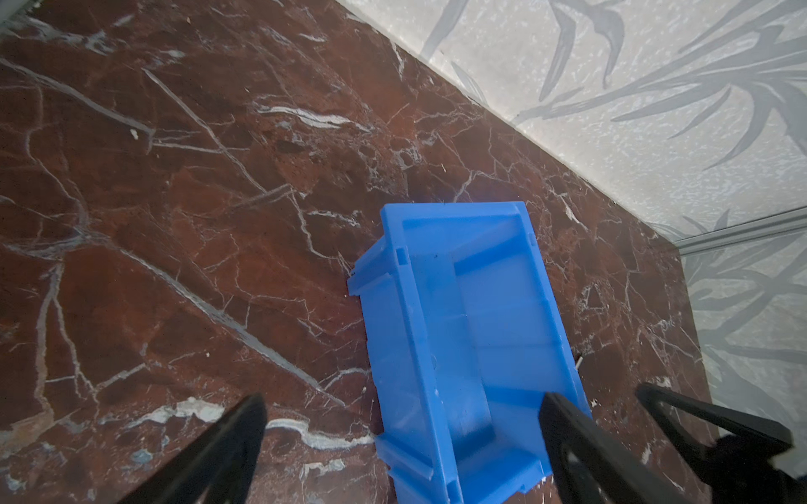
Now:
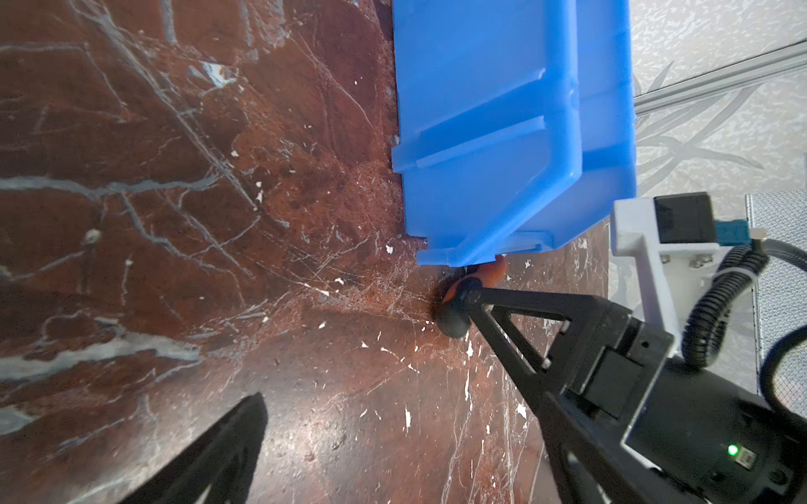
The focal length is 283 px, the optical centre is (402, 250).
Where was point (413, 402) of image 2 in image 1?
out of view
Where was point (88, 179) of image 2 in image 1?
[365, 366]
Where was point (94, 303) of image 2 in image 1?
[363, 417]
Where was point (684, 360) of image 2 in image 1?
moved
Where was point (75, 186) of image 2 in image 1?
[362, 369]
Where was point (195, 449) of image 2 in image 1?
on the gripper
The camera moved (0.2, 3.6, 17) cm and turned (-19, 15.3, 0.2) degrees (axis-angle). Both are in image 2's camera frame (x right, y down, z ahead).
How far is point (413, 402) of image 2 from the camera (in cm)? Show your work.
Same point in image 1: out of view, so can't triangulate
Estimated depth: about 20.5 cm
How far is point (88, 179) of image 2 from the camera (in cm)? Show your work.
Same point in image 1: (365, 366)
Lens distortion: small
Without the rotation = (365, 366) rotated by (19, -15.3, -0.2) degrees = (289, 270)
Shift in x = 289 - 88 = 201 px
Pixels from centre = 289 - 402 = -113 px
Depth = (focal length * move right - pixels from centre * move ahead) / shift = (283 * 0.2 - (-113) * 17) / 201 = (56.6 - (-1921)) / 201 = 1977.6 / 201 = 9.8 cm
